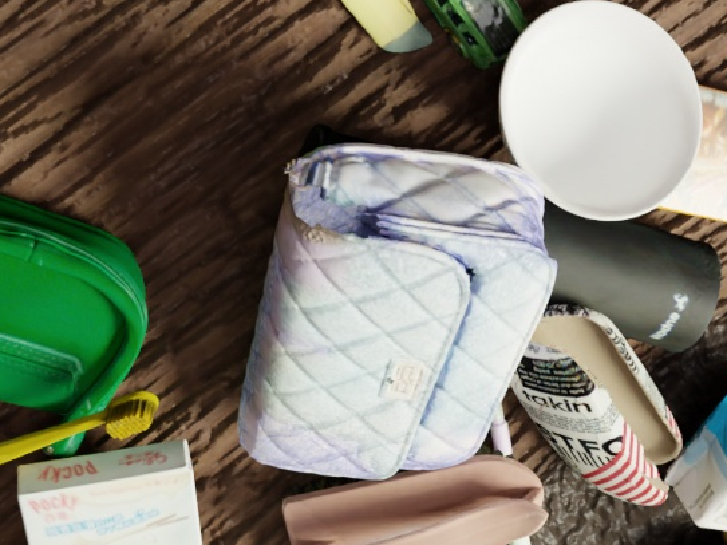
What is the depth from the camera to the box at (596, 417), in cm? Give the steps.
Edges: (538, 323), (667, 499)
Real span across the view ~ 12.7 cm
Apparent span = sqrt((667 - 538)**2 + (499 - 323)**2) = 218 px
Focal length ~ 1230 px
Distance from the camera = focal length * real span / apparent span = 1230 * 12.7 / 218 = 71.7 cm
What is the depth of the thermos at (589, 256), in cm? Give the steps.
Edges: (299, 155), (721, 288)
Real span across the view ~ 25.0 cm
Apparent span = sqrt((721 - 299)**2 + (288 - 155)**2) = 442 px
Distance from the camera = focal length * real span / apparent span = 1230 * 25.0 / 442 = 69.6 cm
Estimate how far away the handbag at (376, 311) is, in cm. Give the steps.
Edges: (387, 145), (387, 478)
Real span across the view ~ 16.9 cm
Apparent span = 478 - 145 = 333 px
Distance from the camera = focal length * real span / apparent span = 1230 * 16.9 / 333 = 62.4 cm
